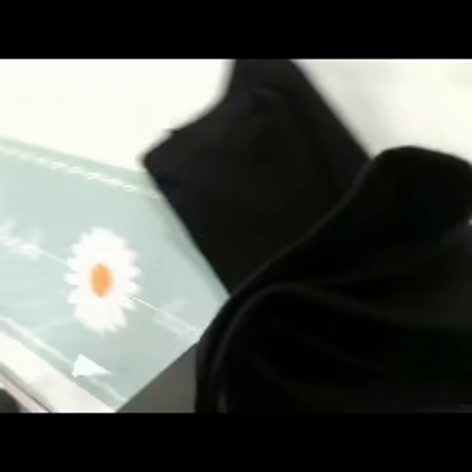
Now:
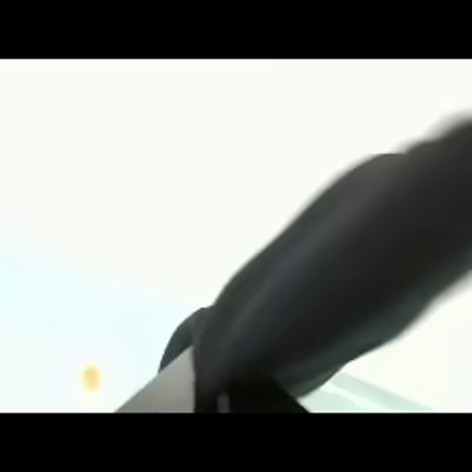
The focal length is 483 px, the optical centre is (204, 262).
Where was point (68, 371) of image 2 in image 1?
[76, 278]
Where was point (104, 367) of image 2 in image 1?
[115, 270]
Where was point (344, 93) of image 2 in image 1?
out of view
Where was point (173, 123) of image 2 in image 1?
out of view
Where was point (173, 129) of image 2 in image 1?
out of view
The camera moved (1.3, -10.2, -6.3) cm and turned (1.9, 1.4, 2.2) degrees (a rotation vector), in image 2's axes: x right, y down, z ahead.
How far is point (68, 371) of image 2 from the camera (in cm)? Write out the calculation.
Same point in image 1: (76, 278)
Lens distortion: small
Without the rotation = (76, 278) rotated by (-1.9, -1.4, -2.2) degrees = (64, 299)
Parallax in y = 299 - 371 = -72 px
Pixels from centre = 299 - 262 = 37 px
Depth = (focal length * move down - pixels from centre * move ahead) / parallax = (483 * (-10.2) - 37 * (-6.3)) / (-72) = (-4926.6 - (-233.1)) / (-72) = -4693.5 / (-72) = 65.2 cm
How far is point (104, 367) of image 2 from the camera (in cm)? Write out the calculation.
Same point in image 1: (115, 270)
Lens distortion: small
Without the rotation = (115, 270) rotated by (-1.9, -1.4, -2.2) degrees = (103, 290)
Parallax in y = 290 - 367 = -77 px
Pixels from centre = 290 - 262 = 28 px
Depth = (focal length * move down - pixels from centre * move ahead) / parallax = (483 * (-10.2) - 28 * (-6.3)) / (-77) = (-4926.6 - (-176.4)) / (-77) = -4750.2 / (-77) = 61.7 cm
